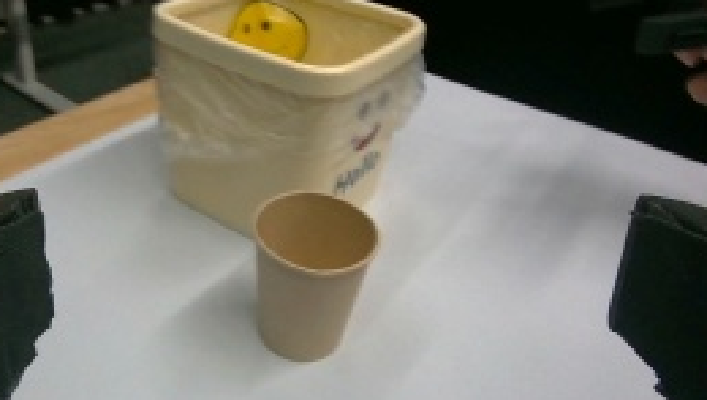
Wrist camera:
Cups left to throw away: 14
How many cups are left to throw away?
14 cups
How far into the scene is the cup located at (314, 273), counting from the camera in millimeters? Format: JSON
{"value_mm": 304}
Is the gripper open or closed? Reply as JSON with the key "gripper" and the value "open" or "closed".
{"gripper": "open"}
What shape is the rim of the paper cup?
Round
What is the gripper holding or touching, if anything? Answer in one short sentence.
The gripper is not holding or touching anything.
